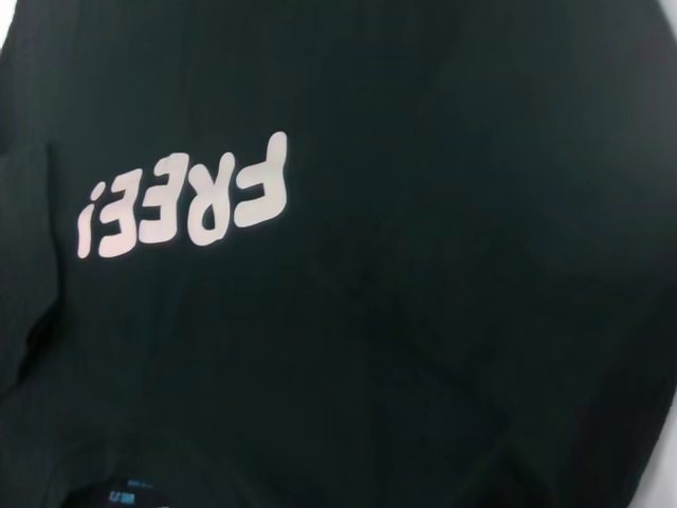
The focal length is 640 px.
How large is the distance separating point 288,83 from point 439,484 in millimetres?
204

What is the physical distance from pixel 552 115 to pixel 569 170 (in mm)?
23

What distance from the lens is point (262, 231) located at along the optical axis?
0.307 meters

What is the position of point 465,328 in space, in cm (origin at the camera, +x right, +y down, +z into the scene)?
(4.3, 2.6, 23.1)

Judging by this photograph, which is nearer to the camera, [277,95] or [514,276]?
[514,276]

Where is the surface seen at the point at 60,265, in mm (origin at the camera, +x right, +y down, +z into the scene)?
(-182, 6, 413)

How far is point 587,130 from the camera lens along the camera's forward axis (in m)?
0.223

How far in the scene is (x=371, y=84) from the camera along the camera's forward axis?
0.949 feet

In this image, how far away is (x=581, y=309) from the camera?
20.9 centimetres

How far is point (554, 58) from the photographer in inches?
9.36

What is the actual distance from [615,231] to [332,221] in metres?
0.118

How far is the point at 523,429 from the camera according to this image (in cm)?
21.0

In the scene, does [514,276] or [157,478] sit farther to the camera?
[157,478]

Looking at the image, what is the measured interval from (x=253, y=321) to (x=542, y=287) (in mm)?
135

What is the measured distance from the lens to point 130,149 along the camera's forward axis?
0.398m

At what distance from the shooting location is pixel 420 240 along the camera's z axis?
0.252 m

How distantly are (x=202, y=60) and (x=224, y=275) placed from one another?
0.457 ft

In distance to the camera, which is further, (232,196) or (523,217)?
(232,196)

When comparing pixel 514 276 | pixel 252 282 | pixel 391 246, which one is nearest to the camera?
pixel 514 276

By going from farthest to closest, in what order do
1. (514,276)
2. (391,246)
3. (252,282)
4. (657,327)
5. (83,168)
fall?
(83,168) → (252,282) → (391,246) → (514,276) → (657,327)

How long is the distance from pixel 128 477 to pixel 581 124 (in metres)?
0.261

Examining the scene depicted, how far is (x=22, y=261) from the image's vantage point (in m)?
0.437

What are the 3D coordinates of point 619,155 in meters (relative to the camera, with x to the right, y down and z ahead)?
(0.091, -0.033, 0.214)
